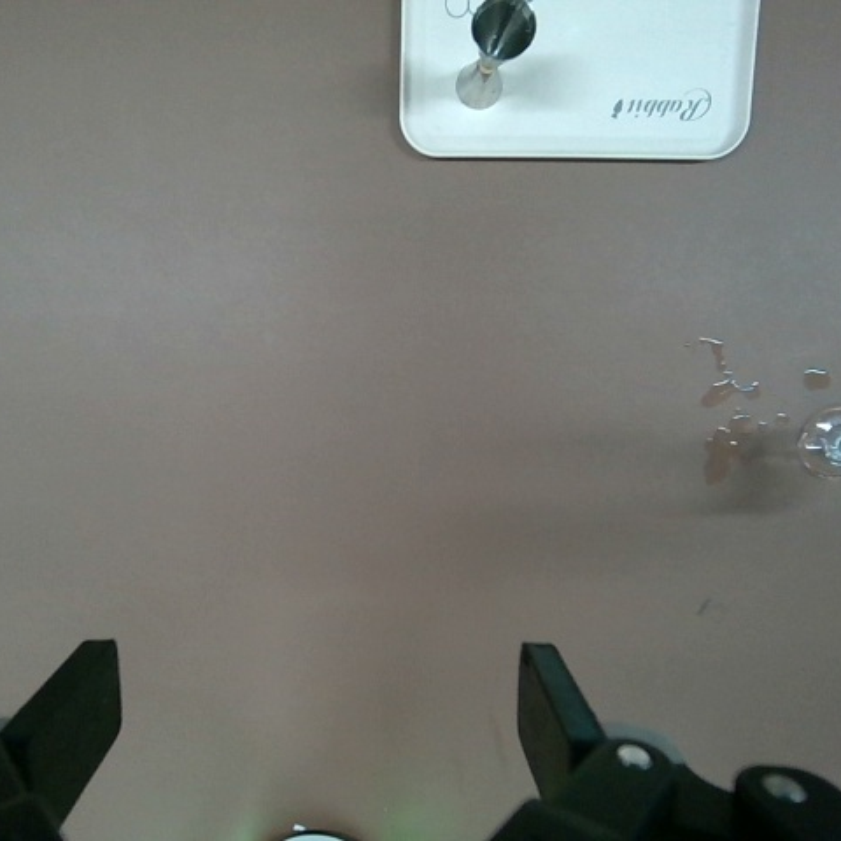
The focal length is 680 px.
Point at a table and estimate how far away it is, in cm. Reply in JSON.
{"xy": [316, 703], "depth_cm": 68.3}
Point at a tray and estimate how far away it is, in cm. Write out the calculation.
Pixel: (584, 79)
Edge pixels: (400, 80), (752, 80)
Span in the image = 752 − 400 = 352 px
True span ≈ 31.0 cm
Depth = focal length × true span ÷ span in the image = 680 × 31.0 ÷ 352 = 59.9 cm
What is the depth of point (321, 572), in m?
0.665
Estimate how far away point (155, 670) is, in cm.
68.3
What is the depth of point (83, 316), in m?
0.635
